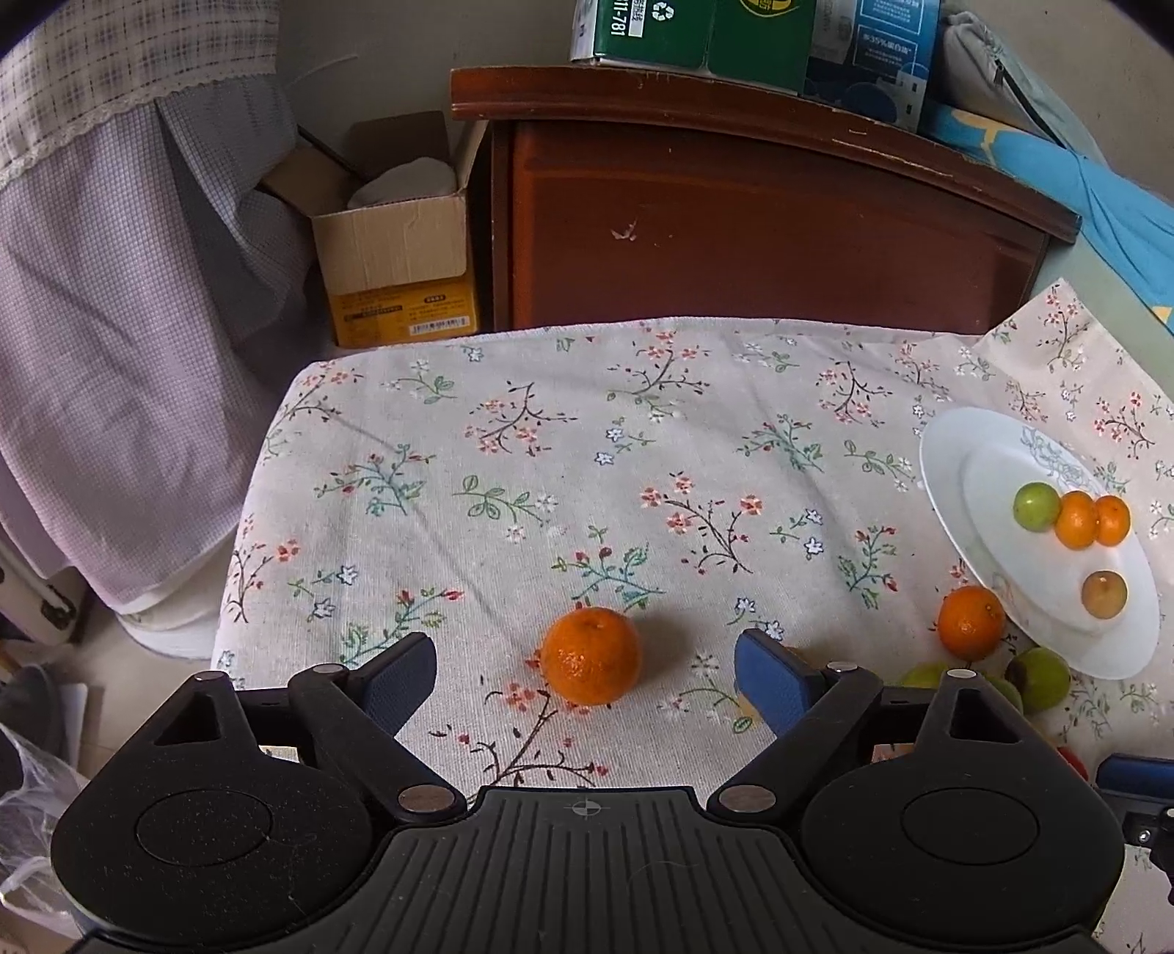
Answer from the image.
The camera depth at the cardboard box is 0.377 m.
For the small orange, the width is 0.033 m.
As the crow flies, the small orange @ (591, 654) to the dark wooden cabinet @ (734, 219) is 0.265 m.
